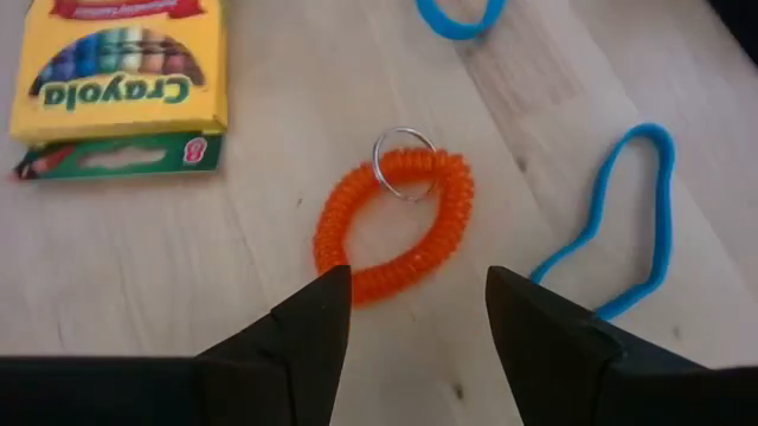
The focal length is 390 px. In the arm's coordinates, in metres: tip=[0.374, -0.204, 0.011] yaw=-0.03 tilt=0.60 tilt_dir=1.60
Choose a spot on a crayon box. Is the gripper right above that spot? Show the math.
Crayon box: at (121, 82)
Where the gripper would land: (416, 286)
Offset right in the picture: about -0.099 m
Offset up in the picture: about 0.069 m
Picture right, in the arm's axes = (cos(yaw), sin(yaw)) = (cos(-0.03), sin(-0.03)) = (1.000, -0.030)
Picture up, in the arm's axes = (-sin(yaw), cos(yaw)) = (0.030, 1.000)
Move = offset right * picture right + offset up * picture up = -0.099 * (1.000, -0.030) + 0.069 * (0.030, 1.000) = (-0.097, 0.072) m
Goal = tip + move = (0.374, -0.204) + (-0.097, 0.072) = (0.277, -0.132) m
Distance to move = sqrt((-0.097)^2 + 0.072^2) = 0.121 m
Lined up (within 0.02 m)? 0.121 >= 0.02, so no
